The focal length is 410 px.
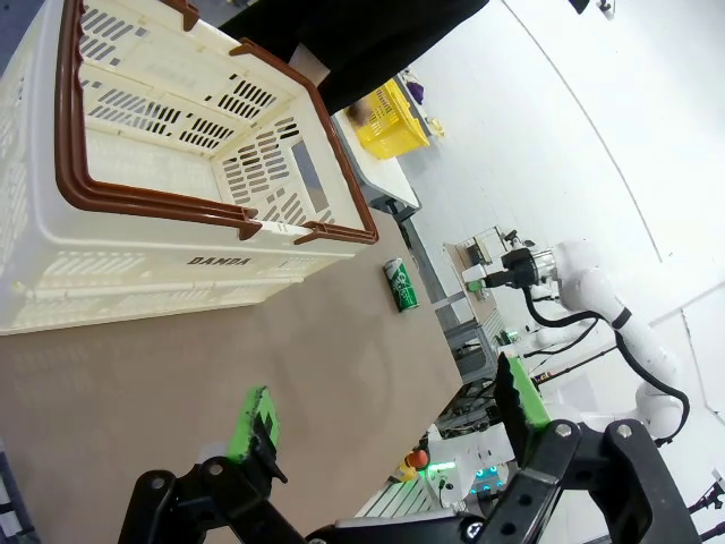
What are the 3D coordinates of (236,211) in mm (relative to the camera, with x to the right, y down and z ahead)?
(-86, -46, 268)

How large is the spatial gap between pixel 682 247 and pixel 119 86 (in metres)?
4.93

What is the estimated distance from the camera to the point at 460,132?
451.1cm

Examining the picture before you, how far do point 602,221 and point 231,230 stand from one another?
4.60m

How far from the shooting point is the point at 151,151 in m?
0.49

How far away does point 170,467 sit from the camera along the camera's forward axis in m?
0.34

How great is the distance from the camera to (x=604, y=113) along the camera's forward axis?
3778mm

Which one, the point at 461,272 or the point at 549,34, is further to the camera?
the point at 549,34

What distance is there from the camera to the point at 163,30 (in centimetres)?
32.0

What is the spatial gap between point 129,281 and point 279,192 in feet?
0.99

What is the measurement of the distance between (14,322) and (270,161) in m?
0.40

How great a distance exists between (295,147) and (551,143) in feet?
14.36

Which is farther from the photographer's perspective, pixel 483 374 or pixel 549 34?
pixel 549 34

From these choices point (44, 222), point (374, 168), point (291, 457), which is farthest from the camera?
point (374, 168)

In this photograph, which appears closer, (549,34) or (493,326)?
(493,326)

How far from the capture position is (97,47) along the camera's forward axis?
295mm

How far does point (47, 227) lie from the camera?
0.16 metres

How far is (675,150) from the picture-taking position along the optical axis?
11.349 ft

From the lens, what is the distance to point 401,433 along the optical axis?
30.27 inches

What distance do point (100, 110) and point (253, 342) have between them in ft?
1.16

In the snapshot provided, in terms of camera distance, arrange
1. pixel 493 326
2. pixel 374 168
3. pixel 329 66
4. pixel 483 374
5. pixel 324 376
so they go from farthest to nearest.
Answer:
pixel 493 326 > pixel 483 374 > pixel 374 168 > pixel 329 66 > pixel 324 376

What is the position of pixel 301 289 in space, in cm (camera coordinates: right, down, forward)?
(-10.2, 1.7, 68.0)

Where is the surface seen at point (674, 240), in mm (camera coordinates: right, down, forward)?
(3412, -419, 3580)
